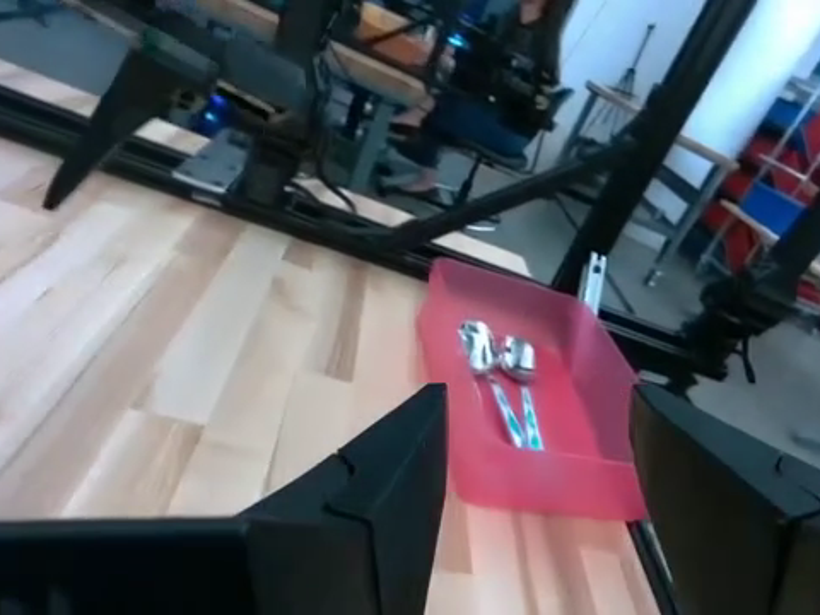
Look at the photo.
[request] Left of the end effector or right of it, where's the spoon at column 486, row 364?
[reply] Left, judging by the image.
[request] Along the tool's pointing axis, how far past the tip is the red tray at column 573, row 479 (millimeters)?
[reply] 231 millimeters along the approach axis.
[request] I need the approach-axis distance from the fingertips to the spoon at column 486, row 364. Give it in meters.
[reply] Roughly 0.380 meters ahead of the tips.
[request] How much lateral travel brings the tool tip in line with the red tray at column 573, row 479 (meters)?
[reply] 0.048 meters to the right, more or less.
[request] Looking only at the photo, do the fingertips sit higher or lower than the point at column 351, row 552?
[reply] In the photo, the fingertips appear higher than the point at column 351, row 552.
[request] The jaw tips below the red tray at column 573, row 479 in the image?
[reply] No.
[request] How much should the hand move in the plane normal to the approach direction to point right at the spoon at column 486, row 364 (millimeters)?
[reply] Move 15 millimeters to the left and 169 millimeters down.
